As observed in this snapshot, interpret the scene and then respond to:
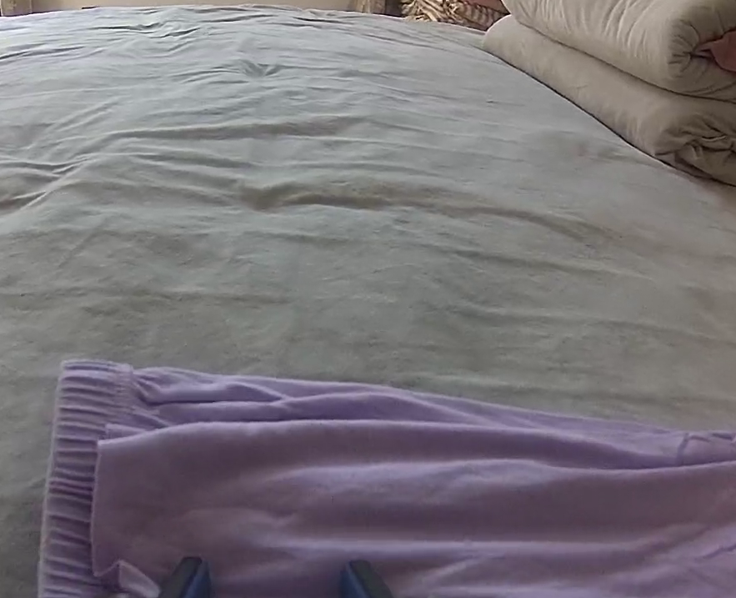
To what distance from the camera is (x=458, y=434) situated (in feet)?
0.626

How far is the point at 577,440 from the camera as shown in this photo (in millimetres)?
206

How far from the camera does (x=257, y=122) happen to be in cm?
50.7

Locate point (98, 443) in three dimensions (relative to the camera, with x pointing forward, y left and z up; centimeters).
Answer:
(15.2, 7.2, -3.7)

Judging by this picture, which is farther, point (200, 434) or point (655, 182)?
point (655, 182)

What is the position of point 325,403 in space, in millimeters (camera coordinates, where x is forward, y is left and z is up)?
(193, 13, -32)

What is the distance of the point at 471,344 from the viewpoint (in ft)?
0.925

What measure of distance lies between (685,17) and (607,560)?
672 mm

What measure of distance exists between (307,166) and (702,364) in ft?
0.940

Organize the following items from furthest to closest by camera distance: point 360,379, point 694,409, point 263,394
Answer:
point 694,409 > point 360,379 > point 263,394

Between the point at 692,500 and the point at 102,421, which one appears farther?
the point at 692,500

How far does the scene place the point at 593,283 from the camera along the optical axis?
36.3cm

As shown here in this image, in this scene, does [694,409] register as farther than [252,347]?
Yes

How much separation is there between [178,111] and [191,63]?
0.721 ft

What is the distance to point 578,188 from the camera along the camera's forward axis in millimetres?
504

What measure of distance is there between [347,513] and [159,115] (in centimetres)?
44.0

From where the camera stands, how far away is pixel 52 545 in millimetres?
131

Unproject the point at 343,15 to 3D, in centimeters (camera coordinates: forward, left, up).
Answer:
(125.7, 3.1, 61.8)

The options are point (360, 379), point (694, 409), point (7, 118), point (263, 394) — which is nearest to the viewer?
point (263, 394)

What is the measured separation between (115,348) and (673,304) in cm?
32.2

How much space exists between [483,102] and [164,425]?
66.0 cm

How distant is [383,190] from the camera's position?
41.5 centimetres

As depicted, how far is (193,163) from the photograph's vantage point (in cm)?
41.5
